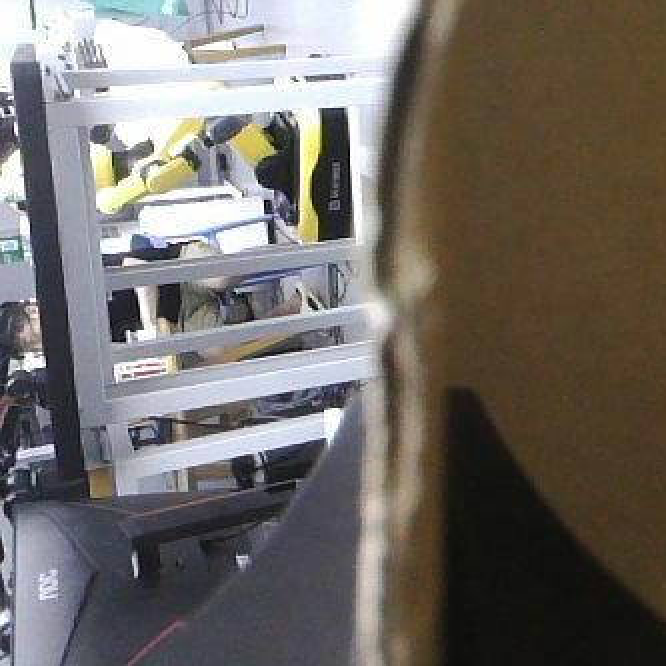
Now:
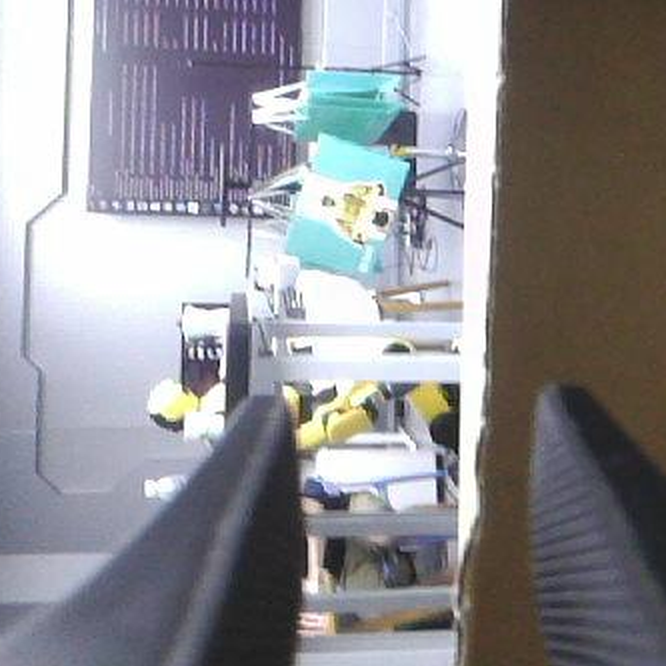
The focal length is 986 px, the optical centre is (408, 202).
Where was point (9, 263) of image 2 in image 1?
out of view
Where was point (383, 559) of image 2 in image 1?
[219, 301]
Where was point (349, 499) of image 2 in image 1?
[178, 249]
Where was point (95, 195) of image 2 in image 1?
out of view
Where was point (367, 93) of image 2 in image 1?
out of view
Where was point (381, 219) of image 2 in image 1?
out of view
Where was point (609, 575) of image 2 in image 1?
on the gripper
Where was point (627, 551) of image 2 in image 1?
on the gripper
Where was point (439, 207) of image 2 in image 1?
out of view
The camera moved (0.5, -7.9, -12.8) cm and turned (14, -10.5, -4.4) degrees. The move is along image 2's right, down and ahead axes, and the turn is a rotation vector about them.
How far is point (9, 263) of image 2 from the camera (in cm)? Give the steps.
Match in image 1: out of view, so can't triangulate
Depth ≈ 507.9 cm
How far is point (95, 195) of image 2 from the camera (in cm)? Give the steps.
Match in image 1: out of view, so can't triangulate
Depth ≈ 515.0 cm
